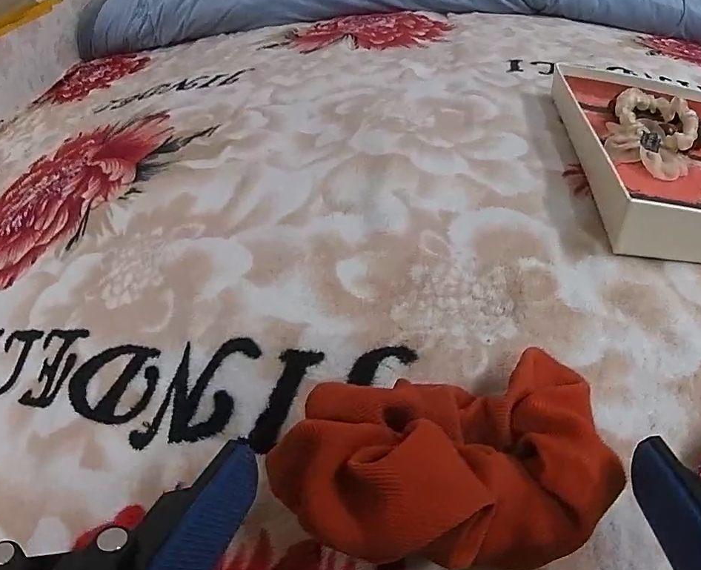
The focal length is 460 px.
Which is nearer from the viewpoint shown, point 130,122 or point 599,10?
point 130,122

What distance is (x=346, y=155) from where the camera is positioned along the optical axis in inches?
12.08

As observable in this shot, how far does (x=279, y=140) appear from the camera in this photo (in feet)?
1.122

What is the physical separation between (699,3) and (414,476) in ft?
3.237

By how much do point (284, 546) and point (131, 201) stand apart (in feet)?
0.886

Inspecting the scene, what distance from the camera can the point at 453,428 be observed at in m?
0.125

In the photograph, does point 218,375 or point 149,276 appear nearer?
point 218,375

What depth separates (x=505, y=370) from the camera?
0.169 meters

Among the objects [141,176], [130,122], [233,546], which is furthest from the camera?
[130,122]

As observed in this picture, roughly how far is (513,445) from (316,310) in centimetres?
11.2

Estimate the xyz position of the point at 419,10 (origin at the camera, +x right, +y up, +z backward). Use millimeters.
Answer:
(100, 496, -713)

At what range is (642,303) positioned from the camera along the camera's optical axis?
0.604 ft

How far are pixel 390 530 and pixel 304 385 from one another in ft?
0.310

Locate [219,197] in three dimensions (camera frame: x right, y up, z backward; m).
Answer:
(-0.087, 0.057, -0.290)

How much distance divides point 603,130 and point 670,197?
100mm

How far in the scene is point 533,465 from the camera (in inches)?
4.13

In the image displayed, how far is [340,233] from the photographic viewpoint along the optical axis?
9.58 inches

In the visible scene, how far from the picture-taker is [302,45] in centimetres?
59.1

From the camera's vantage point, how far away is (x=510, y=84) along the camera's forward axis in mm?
399

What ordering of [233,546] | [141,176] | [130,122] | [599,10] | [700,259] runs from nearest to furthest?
[233,546], [700,259], [141,176], [130,122], [599,10]

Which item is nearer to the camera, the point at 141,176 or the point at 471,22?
the point at 141,176

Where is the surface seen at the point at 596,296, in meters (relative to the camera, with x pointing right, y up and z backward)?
(0.113, -0.004, -0.192)

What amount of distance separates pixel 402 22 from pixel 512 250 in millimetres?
580
